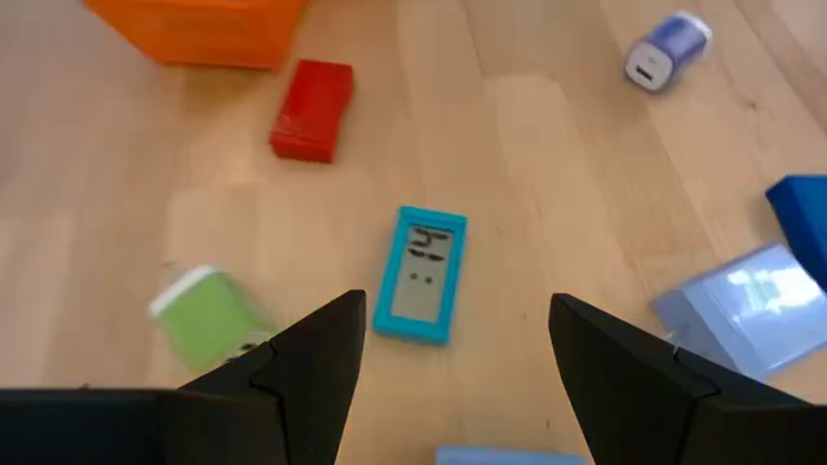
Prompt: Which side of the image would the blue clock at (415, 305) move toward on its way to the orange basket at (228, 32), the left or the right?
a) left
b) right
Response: a

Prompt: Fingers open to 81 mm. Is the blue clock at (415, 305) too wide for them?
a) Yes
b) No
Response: b

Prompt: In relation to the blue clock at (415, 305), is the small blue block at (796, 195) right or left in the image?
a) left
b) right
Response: b

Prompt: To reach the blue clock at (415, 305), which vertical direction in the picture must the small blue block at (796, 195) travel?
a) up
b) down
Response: b

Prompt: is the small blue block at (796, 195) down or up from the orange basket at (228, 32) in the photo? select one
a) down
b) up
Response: a

